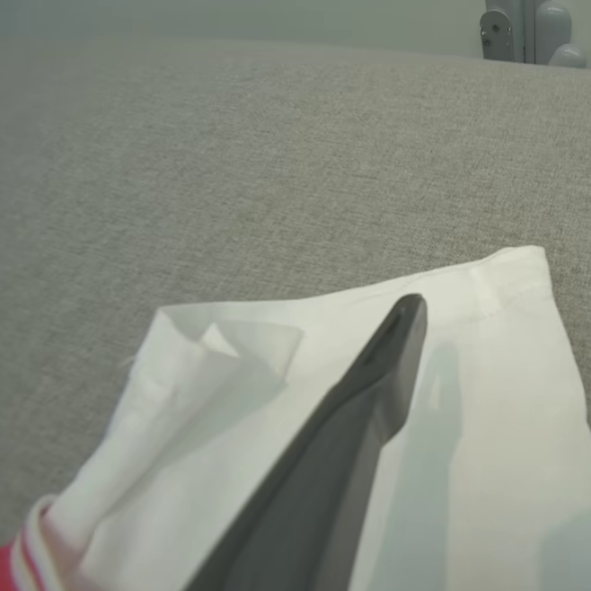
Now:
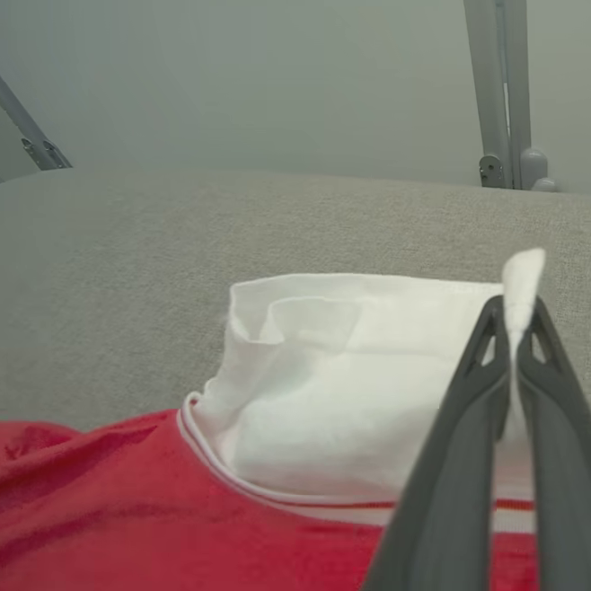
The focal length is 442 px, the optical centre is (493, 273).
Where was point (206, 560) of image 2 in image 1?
out of view
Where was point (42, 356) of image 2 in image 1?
out of view
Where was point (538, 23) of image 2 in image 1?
out of view
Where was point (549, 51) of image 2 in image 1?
out of view
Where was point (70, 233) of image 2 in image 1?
out of view
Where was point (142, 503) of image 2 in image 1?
out of view
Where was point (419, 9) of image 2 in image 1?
out of view
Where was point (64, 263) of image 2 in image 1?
out of view
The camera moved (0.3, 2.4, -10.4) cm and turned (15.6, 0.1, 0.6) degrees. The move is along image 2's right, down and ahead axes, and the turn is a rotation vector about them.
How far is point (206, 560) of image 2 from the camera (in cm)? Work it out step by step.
Match in image 1: out of view, so can't triangulate
Depth by eye ≈ 14.9 cm
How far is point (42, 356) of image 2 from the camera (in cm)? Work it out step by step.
Match in image 1: out of view, so can't triangulate
Depth by eye ≈ 23.7 cm
